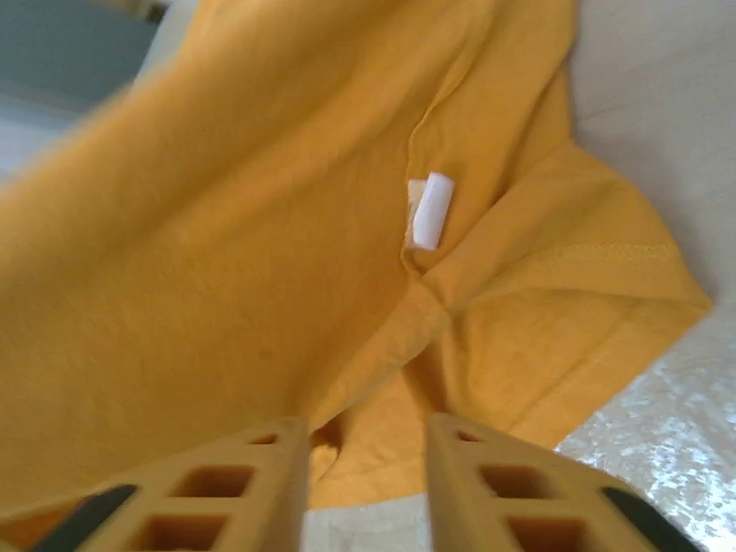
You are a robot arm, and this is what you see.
the surface at (600, 231) distance from viewpoint: 17.3 centimeters
range the surface at (706, 130) to the surface at (649, 173): 2.3 centimeters
depth to the surface at (501, 127): 20.0 centimeters
the surface at (522, 355) compared to the surface at (338, 125), nearer: the surface at (338, 125)
measured depth of the surface at (706, 130): 17.0 centimeters
the surface at (621, 367) depth estimate: 19.0 centimeters
the surface at (621, 367) ↔ the surface at (522, 355) distance: 4.4 centimeters
distance camera to the surface at (649, 173): 18.4 centimeters
